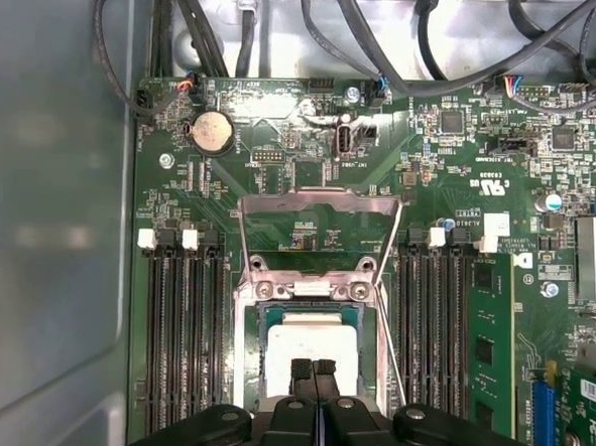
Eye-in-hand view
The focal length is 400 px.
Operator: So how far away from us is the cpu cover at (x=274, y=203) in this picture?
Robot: 19.8cm.
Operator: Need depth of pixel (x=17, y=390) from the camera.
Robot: 12.0cm.
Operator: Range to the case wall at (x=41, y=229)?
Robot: 13.0cm.
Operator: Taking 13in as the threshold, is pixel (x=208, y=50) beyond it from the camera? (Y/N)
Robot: N.
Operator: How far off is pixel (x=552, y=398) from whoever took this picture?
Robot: 18.9cm.
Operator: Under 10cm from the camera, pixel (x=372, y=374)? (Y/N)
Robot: N.
